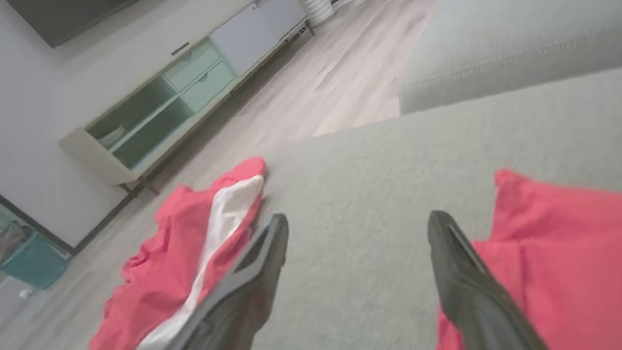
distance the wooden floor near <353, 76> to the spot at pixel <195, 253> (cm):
158.0
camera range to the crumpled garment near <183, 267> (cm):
33.6
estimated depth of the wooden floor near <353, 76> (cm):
178.1
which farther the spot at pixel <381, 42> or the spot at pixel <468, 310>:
spot at pixel <381, 42>
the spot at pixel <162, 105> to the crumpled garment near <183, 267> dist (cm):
207.1
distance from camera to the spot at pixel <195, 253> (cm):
34.5
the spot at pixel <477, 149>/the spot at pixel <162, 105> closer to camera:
spot at pixel <477, 149>
